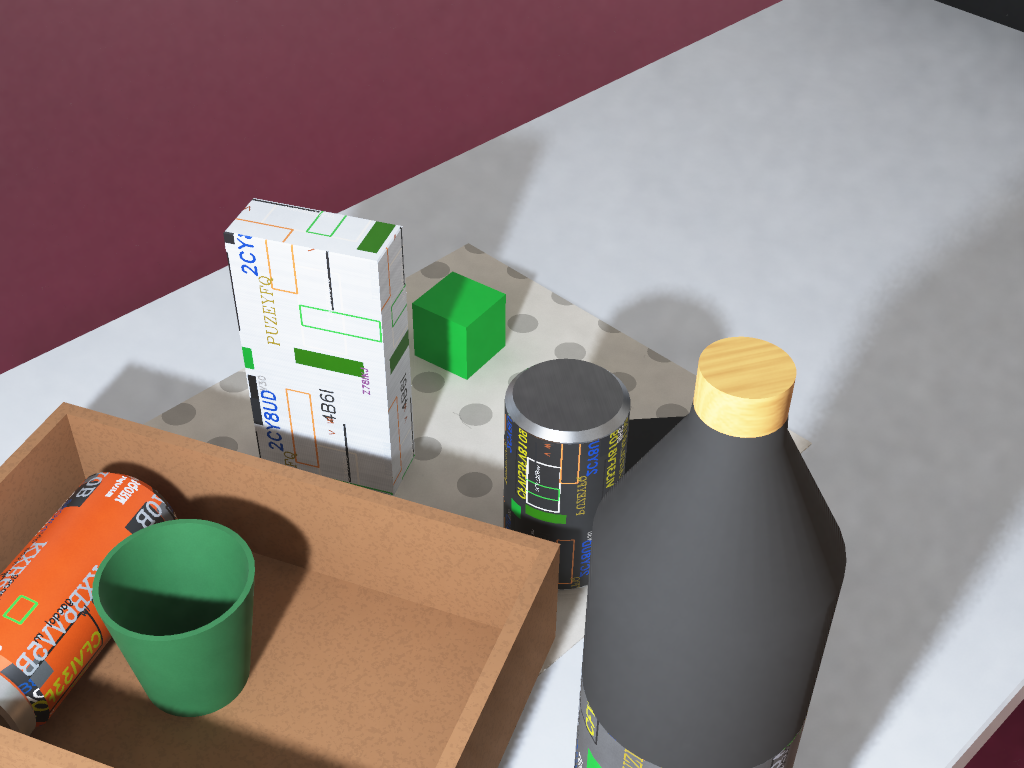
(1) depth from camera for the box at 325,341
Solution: 71.8 centimeters
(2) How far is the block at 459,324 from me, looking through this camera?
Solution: 84.0 centimeters
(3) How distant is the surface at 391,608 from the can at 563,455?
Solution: 14.1 centimeters
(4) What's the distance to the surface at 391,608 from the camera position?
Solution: 71.4 centimeters
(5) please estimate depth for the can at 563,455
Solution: 65.5 centimeters
